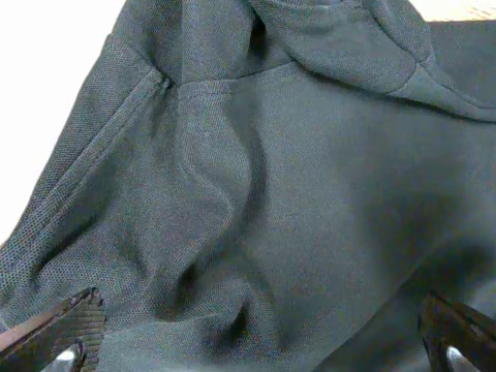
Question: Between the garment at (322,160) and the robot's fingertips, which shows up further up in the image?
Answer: In the image, the garment at (322,160) appears further up.

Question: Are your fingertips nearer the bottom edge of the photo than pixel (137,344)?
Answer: No.

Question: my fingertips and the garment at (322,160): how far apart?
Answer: About 11.2 cm from the garment.

